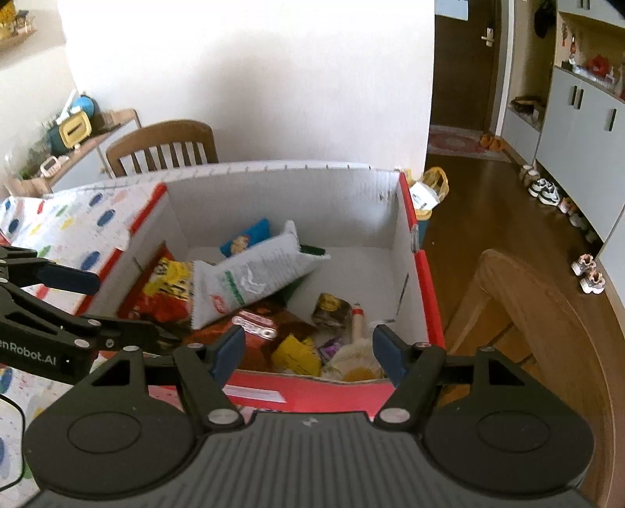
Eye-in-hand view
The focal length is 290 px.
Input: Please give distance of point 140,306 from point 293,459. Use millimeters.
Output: approx. 262 millimeters
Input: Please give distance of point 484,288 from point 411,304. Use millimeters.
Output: approx. 196 millimeters
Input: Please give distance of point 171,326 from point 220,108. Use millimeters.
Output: approx. 1082 millimeters
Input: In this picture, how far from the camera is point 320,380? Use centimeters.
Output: approx. 14.3 centimeters
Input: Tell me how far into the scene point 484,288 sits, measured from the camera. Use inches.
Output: approx. 13.1 inches
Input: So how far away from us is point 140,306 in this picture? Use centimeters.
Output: approx. 25.0 centimeters
